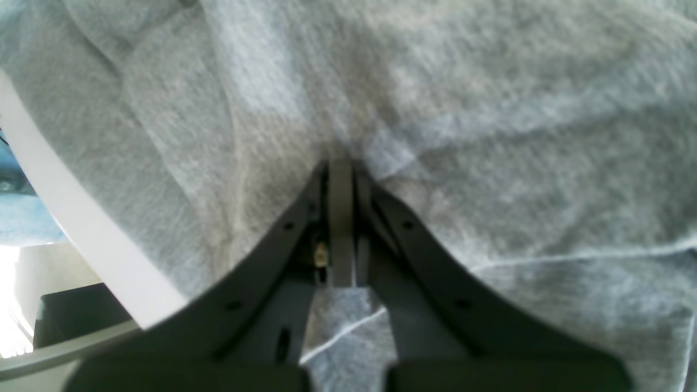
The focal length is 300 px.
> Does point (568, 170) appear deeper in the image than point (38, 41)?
No.
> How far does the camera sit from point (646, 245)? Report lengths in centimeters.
9.2 cm.
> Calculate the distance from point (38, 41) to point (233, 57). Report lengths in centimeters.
16.1 cm.
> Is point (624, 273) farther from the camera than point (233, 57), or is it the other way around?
Point (233, 57).
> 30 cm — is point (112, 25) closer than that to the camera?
Yes.
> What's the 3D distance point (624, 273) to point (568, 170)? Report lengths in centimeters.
4.2 cm.
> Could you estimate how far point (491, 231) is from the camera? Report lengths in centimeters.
10.4 cm.
